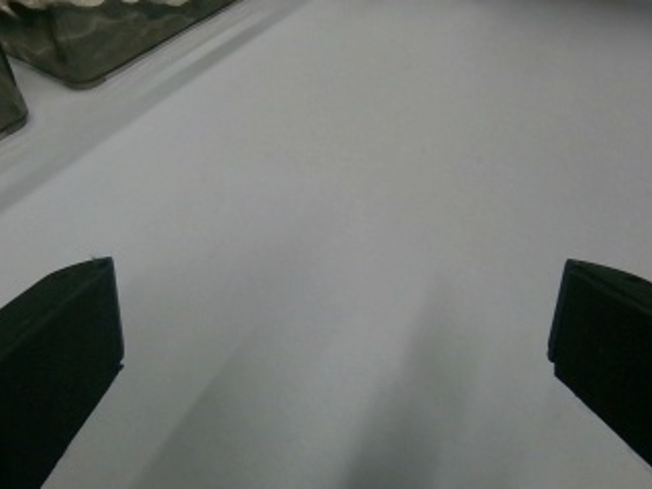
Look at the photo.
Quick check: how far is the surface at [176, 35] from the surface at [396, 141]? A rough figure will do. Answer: Best guess: 13 centimetres.
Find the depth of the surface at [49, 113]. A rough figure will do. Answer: Roughly 18 centimetres.
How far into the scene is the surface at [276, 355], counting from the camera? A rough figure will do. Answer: I'd estimate 13 centimetres.
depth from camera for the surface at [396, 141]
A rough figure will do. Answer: Close to 20 centimetres.
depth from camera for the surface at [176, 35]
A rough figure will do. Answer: 23 centimetres.
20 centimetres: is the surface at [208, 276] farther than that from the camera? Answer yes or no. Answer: no
